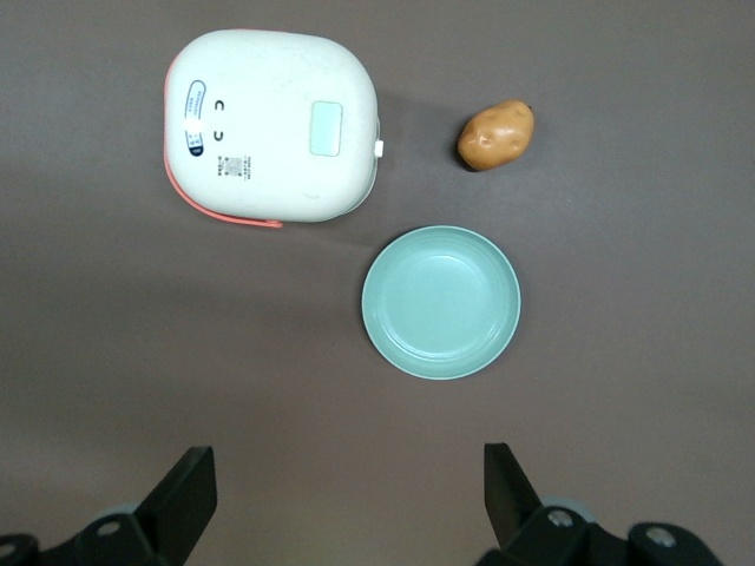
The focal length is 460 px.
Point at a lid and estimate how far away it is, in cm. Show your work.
Location: (327, 129)
Edge pixels: (165, 126), (378, 126)
Apparent size = 378 - 165 = 213 px
Real size ~ 18.8 cm
Distance from the camera = focal length * real size / apparent size = 460 * 18.8 / 213 = 40.6 cm
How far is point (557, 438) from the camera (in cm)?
61.4
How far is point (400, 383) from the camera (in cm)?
61.2
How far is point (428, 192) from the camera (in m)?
0.574
